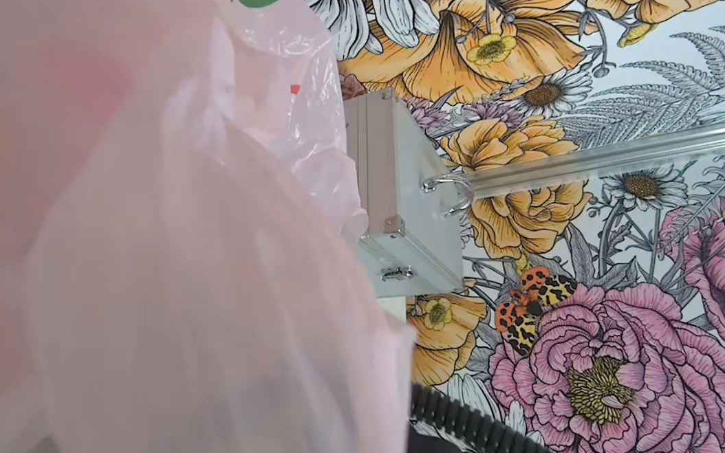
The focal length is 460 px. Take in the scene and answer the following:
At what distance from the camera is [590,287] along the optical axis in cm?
84.9

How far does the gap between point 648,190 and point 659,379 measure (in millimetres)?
298

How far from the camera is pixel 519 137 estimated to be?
0.85 m

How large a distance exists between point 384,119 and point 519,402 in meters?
0.58

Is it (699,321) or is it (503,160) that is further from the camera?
(503,160)

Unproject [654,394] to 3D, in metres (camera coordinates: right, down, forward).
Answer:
(0.445, 0.239, 0.766)

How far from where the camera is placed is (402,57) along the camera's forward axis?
0.66 metres

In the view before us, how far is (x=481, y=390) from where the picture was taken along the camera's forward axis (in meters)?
0.87

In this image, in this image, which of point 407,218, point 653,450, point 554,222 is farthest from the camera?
point 554,222

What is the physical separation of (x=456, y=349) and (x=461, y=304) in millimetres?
82

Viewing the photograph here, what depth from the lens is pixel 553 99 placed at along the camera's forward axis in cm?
75.6

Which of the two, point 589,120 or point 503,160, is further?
point 503,160

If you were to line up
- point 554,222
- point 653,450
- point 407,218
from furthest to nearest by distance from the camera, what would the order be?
1. point 554,222
2. point 653,450
3. point 407,218

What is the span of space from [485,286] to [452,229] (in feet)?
1.09

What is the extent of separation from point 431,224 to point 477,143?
0.38 meters

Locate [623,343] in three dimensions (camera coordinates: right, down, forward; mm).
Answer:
(422, 175, 804)

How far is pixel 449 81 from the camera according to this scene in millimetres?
716

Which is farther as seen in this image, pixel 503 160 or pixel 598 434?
pixel 503 160

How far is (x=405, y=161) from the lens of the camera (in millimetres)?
498

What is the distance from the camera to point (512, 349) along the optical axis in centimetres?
87.0

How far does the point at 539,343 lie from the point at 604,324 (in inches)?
4.28

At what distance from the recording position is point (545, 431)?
0.81 meters

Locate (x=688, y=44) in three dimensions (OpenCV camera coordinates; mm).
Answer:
(443, -236, 654)
